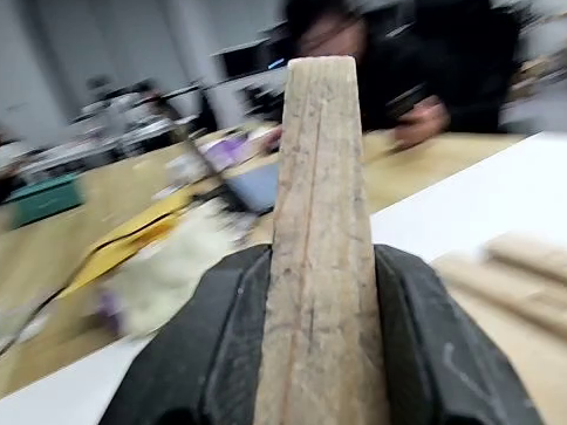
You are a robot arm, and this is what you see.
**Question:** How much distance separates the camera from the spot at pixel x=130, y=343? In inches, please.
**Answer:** About 15.1in.

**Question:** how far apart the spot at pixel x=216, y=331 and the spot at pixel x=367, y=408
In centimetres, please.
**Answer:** About 3.4cm.

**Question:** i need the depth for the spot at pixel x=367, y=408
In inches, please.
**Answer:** About 2.7in.

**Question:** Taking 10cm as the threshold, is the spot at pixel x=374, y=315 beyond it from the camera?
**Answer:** No.

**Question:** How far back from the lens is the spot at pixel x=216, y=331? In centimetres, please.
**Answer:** About 6.3cm.

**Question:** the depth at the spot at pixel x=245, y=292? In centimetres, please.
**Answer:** About 7.5cm.

